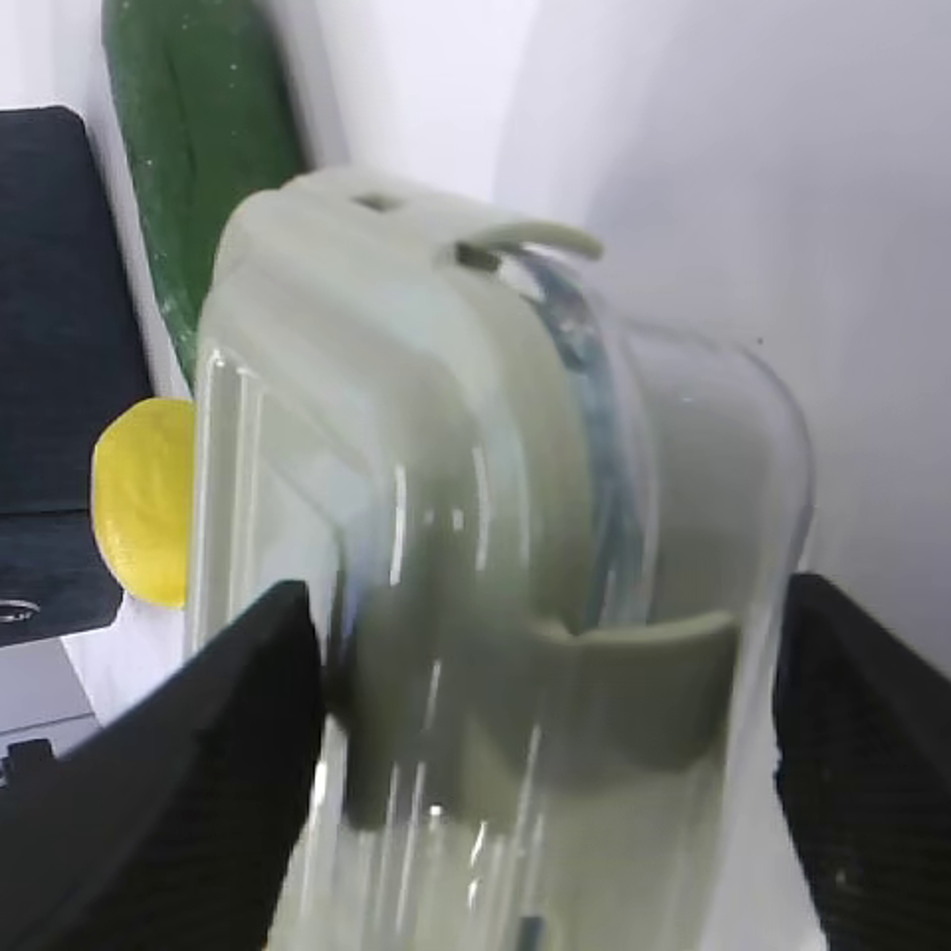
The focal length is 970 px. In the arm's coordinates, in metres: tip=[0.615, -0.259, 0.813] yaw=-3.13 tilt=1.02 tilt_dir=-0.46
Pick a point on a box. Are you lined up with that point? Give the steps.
Box: pixel (547, 613)
Going straight down, the gripper lands at: (541, 643)
Gap right in the picture ≈ 0.026 m
Gap up in the picture ≈ 0.011 m
Picture right, in the arm's axes = (cos(yaw), sin(yaw)) = (cos(-3.13), sin(-3.13)) = (-1.000, -0.012)
Picture up, in the arm's axes = (-sin(yaw), cos(yaw)) = (0.012, -1.000)
Move = gap right × picture right + gap up × picture up = 0.026 × (-1.000, -0.012) + 0.011 × (0.012, -1.000) = (-0.026, -0.011) m
Goal = tip + move = (0.615, -0.259) + (-0.026, -0.011) = (0.589, -0.270) m
Distance to move = √((-0.026)² + (-0.011)²) = 0.028 m
Lined up (within 0.02 m)? 0.028 ≥ 0.02, so no
